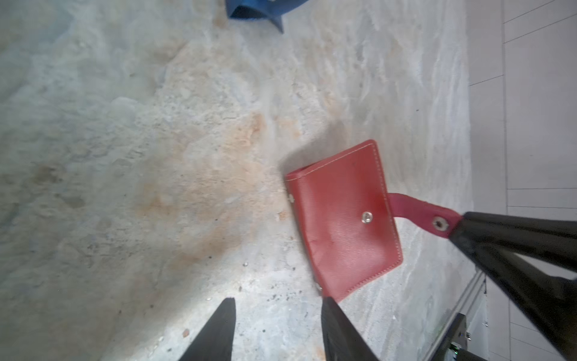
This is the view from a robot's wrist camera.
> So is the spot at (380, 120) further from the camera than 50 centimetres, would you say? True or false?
false
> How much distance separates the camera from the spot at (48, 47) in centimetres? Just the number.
7.9
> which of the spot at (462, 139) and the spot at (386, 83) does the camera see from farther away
spot at (462, 139)
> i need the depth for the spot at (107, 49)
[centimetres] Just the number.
8.9
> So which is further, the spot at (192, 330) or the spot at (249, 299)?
spot at (249, 299)
